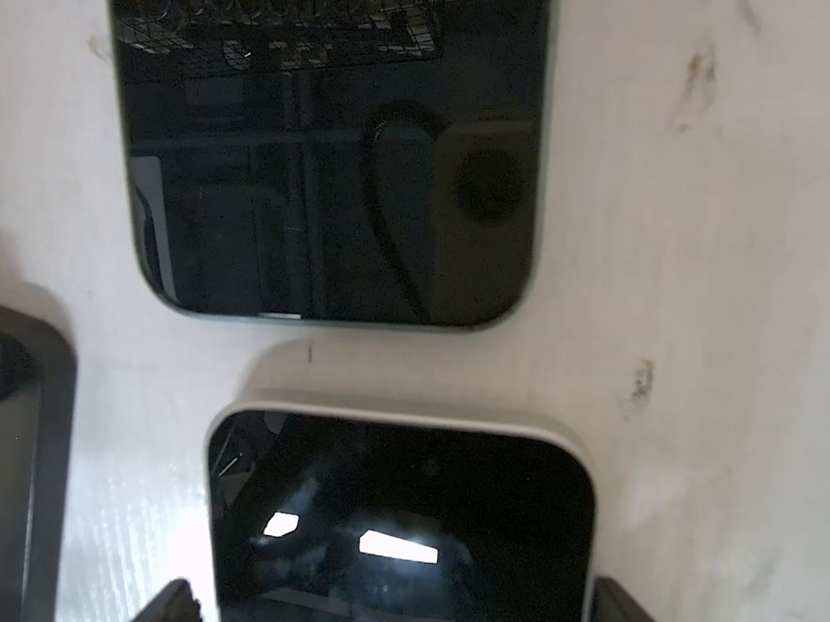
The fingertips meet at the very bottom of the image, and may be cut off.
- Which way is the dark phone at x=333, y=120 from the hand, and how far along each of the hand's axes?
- 0.9 cm left, 7.9 cm up, 2.4 cm forward
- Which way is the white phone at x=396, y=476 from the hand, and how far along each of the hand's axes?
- 0.1 cm right, 2.5 cm up, 0.6 cm forward
